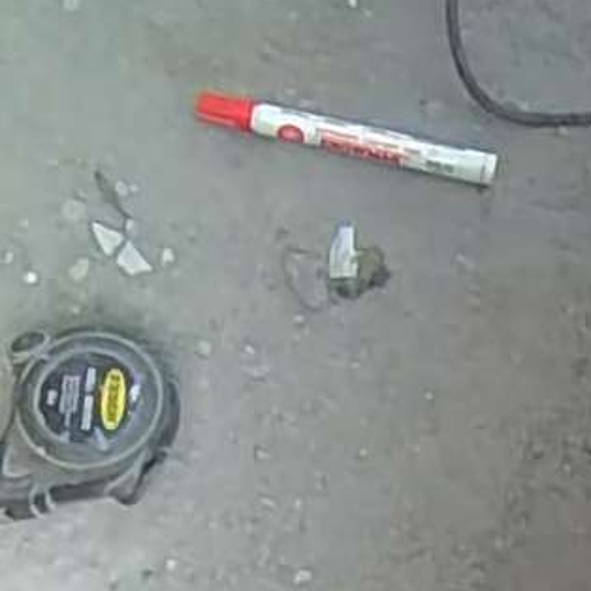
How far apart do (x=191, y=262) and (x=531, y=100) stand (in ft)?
0.63

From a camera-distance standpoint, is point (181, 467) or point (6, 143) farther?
point (6, 143)

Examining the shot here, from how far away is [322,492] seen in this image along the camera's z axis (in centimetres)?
55.5

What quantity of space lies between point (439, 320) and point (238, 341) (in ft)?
0.32

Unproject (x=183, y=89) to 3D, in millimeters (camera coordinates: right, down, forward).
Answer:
(-56, -103, 631)

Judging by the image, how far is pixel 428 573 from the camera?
21.39 inches

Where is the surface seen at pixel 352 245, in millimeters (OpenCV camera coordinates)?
(28, -24, 602)

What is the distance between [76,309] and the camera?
0.59 meters

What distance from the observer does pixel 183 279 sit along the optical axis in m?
0.60

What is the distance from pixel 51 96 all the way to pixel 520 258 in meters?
0.25

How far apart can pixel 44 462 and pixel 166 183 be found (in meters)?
0.16

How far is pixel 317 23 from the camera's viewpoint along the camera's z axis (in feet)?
2.10

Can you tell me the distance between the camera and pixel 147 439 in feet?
1.72

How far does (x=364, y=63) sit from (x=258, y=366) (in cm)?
16.9

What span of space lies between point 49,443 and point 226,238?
0.14 metres

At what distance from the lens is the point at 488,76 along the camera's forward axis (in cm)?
63.4

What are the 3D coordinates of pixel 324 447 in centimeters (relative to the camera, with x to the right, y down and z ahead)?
(1.3, 6.8, 56.3)

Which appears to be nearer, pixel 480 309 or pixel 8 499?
pixel 8 499

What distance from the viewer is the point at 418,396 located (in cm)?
57.7

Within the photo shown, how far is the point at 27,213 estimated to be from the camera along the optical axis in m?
0.61
